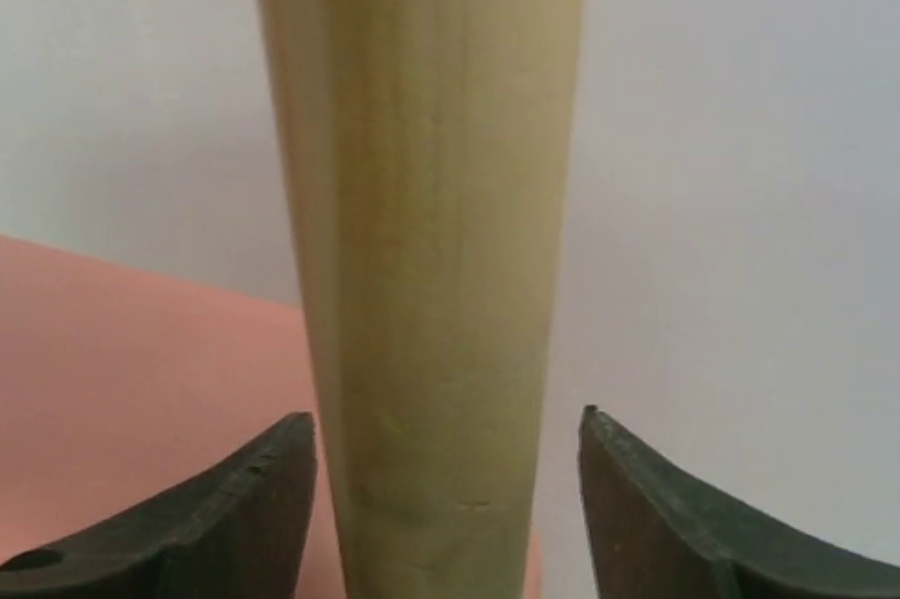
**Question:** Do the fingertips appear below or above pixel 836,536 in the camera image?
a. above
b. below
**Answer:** a

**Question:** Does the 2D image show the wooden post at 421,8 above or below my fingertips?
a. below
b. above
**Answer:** b

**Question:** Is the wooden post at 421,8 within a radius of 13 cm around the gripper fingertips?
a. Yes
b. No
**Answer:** a

